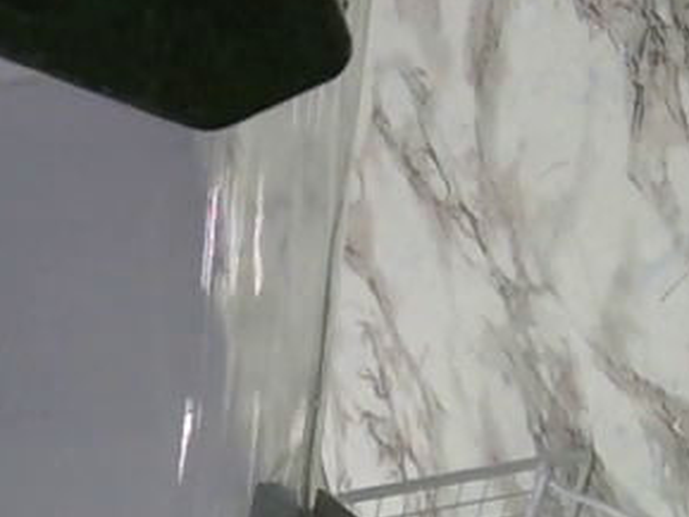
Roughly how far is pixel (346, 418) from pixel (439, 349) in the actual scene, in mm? Roughly 124 mm
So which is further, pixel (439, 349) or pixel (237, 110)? Pixel (439, 349)
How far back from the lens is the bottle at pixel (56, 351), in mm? Roughly 95 mm
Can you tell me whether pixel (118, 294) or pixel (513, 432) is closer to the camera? Pixel (118, 294)
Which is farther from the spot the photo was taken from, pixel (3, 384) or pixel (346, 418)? Pixel (346, 418)
